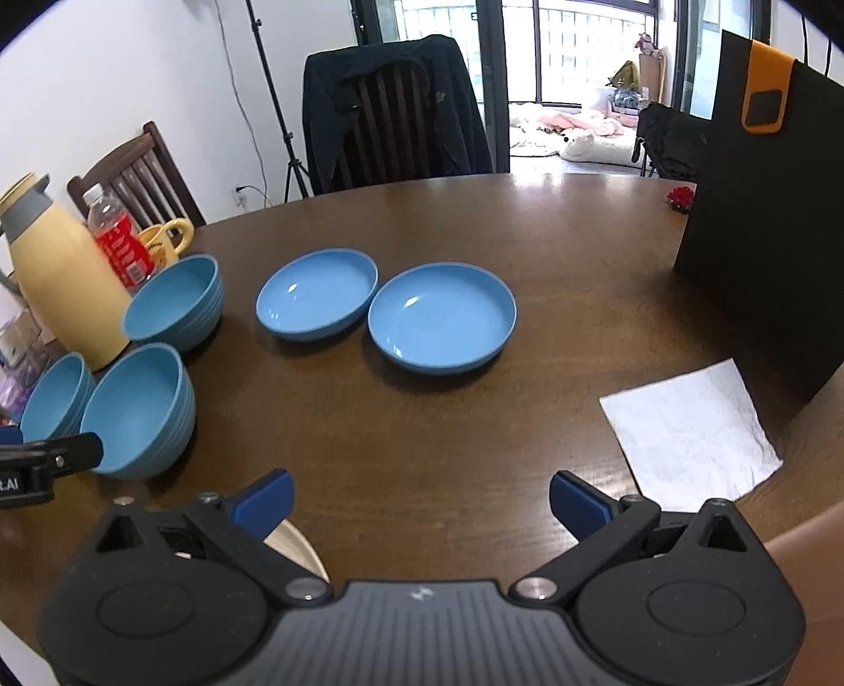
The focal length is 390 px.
**To move the white paper napkin @ x=690, y=434 toward the middle of the image, do I slide it left or right?**
Left

**If this photo were printed as a transparency, would the yellow mug appear on the right or left when viewed face-up?**
Left

**Does a rightward nudge carry the blue bowl @ x=185, y=296 away from the centre or toward the centre of the image?**
Toward the centre

**Which way, right or left, should you tell someone standing in front of the camera and facing it to turn so the blue bowl @ x=185, y=296 is straight ahead?**
Right

